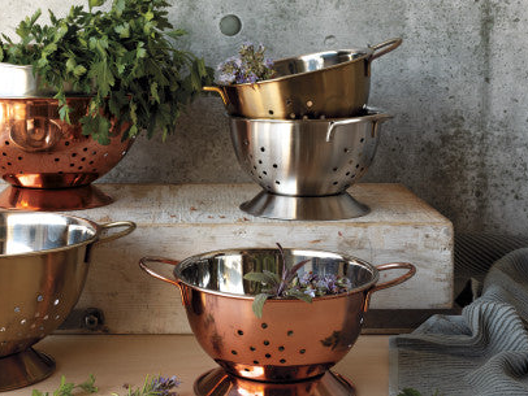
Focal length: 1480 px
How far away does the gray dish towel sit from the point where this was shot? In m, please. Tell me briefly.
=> It's about 1.75 m away.
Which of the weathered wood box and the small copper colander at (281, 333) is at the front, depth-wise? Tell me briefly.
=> The small copper colander sits closer.
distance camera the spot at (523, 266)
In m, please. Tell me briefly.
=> About 1.98 m.
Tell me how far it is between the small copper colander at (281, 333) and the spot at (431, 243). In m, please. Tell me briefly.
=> I'd say 0.36 m.
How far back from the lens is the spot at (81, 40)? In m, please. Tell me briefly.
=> 1.82 m.
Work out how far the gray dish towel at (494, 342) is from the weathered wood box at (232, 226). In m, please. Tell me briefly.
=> It comes to 0.35 m.
